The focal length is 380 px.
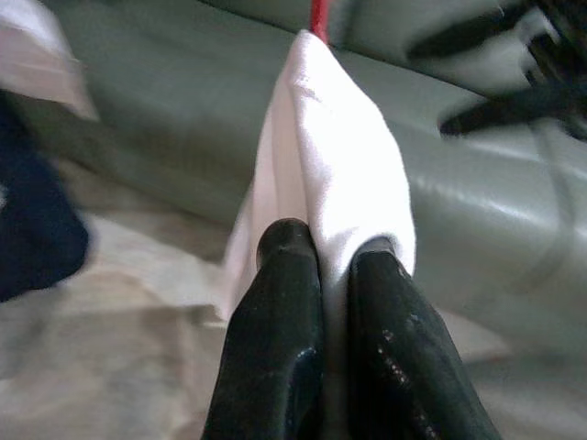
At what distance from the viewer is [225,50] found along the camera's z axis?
34.43 inches

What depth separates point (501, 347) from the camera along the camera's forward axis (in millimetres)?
952

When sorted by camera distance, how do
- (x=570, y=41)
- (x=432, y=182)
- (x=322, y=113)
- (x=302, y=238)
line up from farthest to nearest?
1. (x=432, y=182)
2. (x=570, y=41)
3. (x=322, y=113)
4. (x=302, y=238)

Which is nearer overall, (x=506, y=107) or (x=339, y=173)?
(x=339, y=173)

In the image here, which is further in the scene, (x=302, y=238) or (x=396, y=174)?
(x=396, y=174)

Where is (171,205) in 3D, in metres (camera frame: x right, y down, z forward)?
(-0.354, -0.044, 1.047)

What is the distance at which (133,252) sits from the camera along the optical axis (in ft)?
3.061

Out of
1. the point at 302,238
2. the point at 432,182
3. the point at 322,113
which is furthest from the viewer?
the point at 432,182

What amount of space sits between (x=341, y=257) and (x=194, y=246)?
951 mm

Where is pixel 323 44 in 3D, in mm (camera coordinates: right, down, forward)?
(11, -73, 151)

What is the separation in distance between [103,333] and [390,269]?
0.918m

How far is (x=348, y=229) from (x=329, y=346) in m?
0.024

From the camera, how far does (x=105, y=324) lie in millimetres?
836

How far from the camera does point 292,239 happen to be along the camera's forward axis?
75mm

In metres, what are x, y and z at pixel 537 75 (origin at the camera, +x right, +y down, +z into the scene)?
(0.144, -0.088, 0.221)

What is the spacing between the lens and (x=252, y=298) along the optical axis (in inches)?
2.55

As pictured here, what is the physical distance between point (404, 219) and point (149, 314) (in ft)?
2.858

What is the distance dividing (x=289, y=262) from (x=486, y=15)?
26.9 centimetres

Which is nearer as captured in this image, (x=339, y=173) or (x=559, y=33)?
(x=339, y=173)

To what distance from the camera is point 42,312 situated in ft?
2.729

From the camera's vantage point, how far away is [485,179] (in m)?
0.731

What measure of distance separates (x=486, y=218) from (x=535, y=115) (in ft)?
1.748

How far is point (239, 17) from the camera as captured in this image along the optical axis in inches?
39.65
